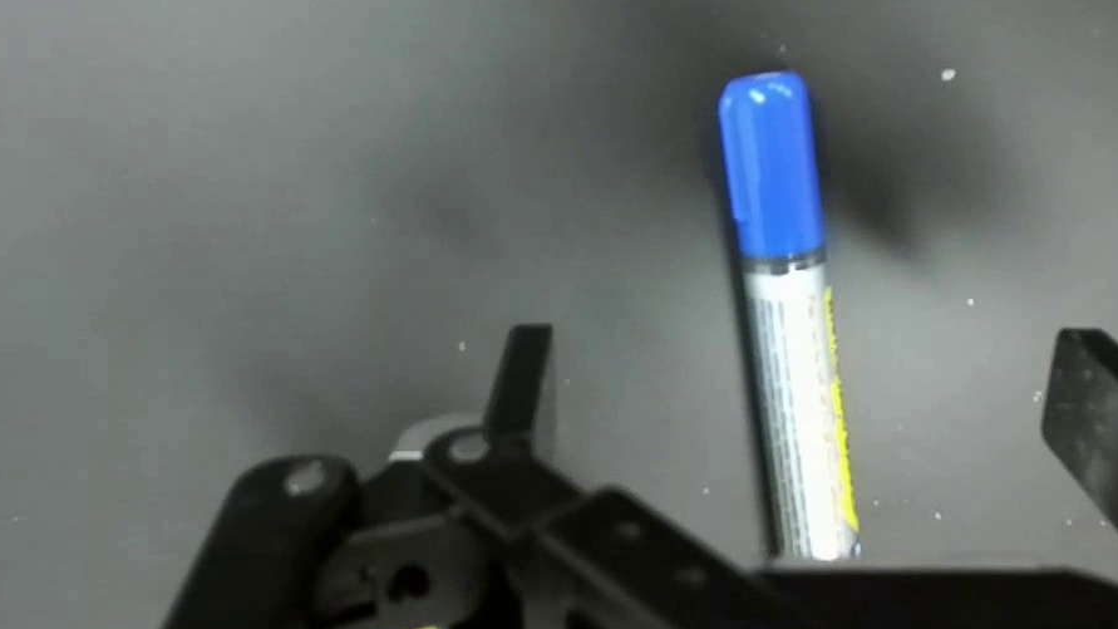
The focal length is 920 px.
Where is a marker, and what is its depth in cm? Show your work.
Pixel: (766, 131)
Edges: (749, 322), (831, 312)
Apparent size = sqrt((831 - 749)^2 + (322 - 312)^2) = 83 px
True size: about 1.7 cm
Distance = focal length * true size / apparent size = 920 * 1.7 / 83 = 18.8 cm
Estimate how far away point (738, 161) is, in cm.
18.6
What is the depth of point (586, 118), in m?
0.197
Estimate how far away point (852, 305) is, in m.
0.209
